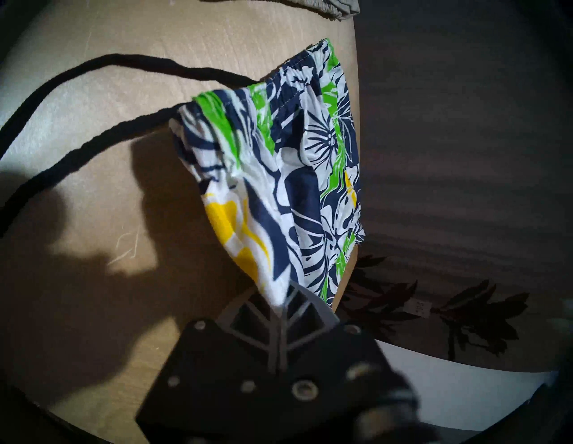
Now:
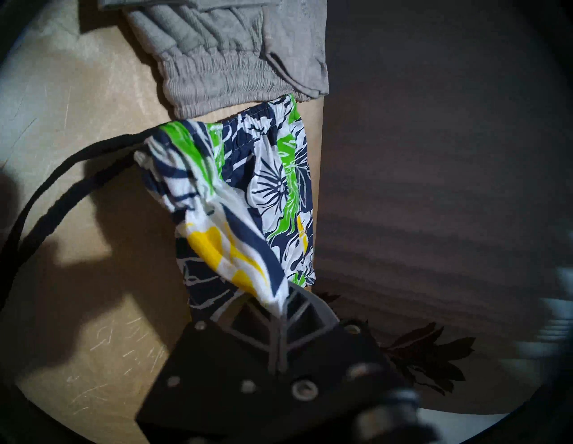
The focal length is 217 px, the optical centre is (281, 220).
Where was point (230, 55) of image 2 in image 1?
out of view
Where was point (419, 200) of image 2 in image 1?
[467, 143]
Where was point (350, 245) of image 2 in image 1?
[394, 201]
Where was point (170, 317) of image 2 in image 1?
[212, 236]
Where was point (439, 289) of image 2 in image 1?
[492, 242]
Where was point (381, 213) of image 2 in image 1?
[427, 161]
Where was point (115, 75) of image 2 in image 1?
out of view
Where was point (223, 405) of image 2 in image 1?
on the gripper
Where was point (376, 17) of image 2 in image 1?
out of view
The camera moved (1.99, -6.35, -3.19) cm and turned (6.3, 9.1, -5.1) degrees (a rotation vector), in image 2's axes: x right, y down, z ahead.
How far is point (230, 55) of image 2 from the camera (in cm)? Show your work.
Same point in image 1: out of view, so can't triangulate
Estimated depth ≈ 16.5 cm
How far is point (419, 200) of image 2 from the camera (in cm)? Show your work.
Same point in image 1: (467, 143)
Lens distortion: too large to triangulate
Estimated depth ≈ 88.5 cm
